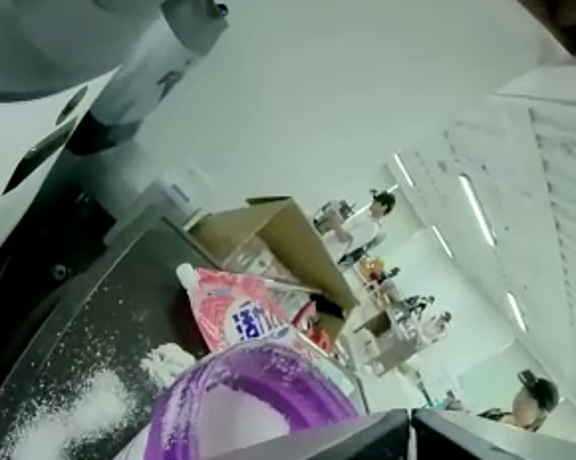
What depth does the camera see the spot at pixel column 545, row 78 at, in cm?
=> 103.9 centimeters
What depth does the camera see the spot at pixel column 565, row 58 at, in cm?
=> 92.5 centimeters
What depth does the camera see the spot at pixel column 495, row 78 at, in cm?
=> 102.4 centimeters
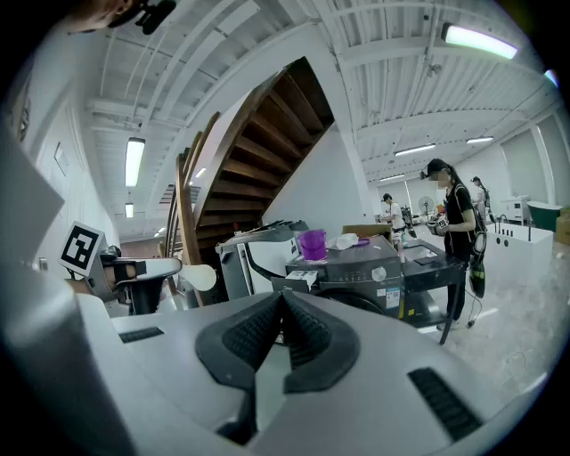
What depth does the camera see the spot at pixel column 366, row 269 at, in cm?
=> 54.1 centimeters
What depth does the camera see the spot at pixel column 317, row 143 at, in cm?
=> 194.1 centimeters
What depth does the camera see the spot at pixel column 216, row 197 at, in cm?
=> 162.6 centimeters
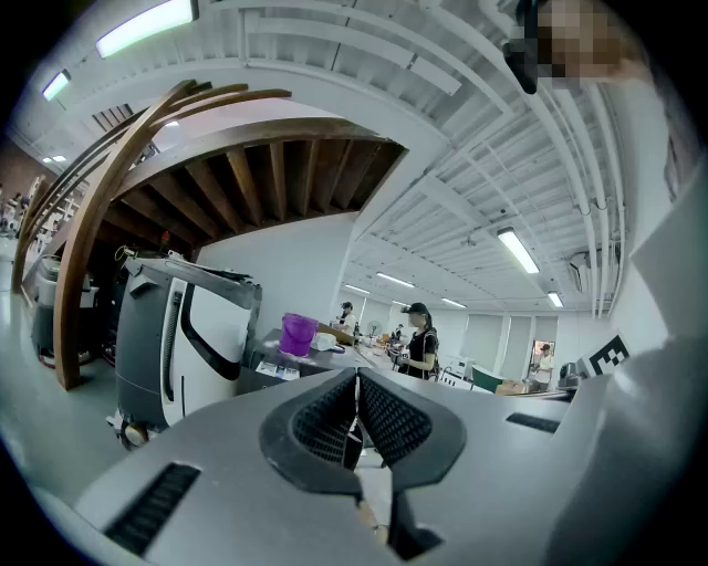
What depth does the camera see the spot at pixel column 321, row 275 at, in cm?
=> 211.5 centimeters
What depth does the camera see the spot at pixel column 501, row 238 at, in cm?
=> 142.5 centimeters
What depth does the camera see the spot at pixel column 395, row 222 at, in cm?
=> 254.5 centimeters
